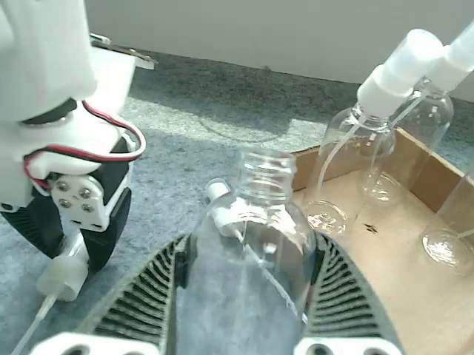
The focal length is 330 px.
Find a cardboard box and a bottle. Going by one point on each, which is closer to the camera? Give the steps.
Cardboard box: pixel (426, 299), depth ≈ 21.9 cm
Bottle: pixel (254, 240), depth ≈ 9.8 cm
Depths: 9.8 < 21.9
Closer: bottle
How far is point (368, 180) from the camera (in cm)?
20.8
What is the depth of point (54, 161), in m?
0.137
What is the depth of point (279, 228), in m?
0.099
